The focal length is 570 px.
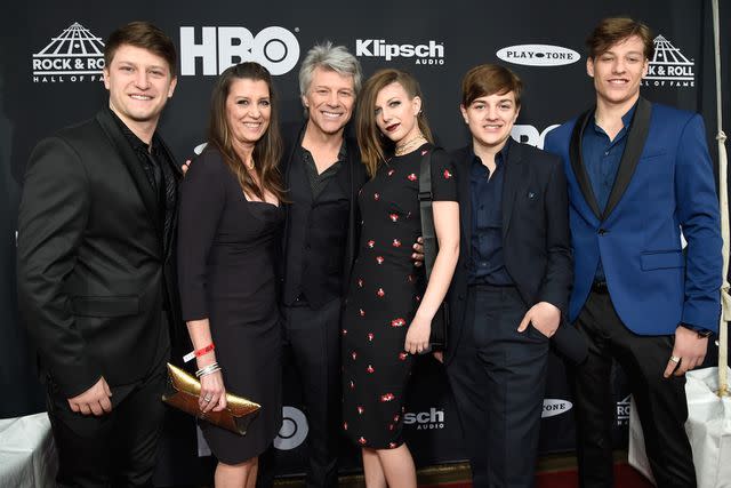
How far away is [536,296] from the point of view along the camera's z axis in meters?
1.97

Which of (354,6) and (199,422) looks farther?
(354,6)

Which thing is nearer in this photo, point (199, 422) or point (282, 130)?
point (199, 422)

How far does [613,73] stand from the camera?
6.70 ft

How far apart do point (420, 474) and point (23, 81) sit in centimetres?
263

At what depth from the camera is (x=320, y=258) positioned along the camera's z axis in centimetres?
220

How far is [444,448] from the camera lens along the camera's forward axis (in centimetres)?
297

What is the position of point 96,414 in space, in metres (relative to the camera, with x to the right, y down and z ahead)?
(-0.79, 0.50, 1.69)

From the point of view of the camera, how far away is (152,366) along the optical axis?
1.87 m

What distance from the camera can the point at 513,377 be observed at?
1962 mm

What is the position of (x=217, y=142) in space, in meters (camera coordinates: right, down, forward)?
(-0.51, -0.35, 1.96)

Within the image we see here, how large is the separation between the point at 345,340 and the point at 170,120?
1.36 m

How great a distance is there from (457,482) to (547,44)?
7.32 feet

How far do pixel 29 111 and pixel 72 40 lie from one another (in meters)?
0.37

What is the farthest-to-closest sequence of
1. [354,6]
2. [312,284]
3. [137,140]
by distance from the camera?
1. [354,6]
2. [312,284]
3. [137,140]

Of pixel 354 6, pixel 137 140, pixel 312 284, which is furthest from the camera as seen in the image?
pixel 354 6

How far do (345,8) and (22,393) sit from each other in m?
2.37

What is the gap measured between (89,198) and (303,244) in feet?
2.62

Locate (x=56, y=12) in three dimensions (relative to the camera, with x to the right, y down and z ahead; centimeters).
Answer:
(-137, -103, 254)

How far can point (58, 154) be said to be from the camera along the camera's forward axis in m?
1.58

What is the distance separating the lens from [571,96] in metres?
2.91

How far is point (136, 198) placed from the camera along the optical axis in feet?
5.62
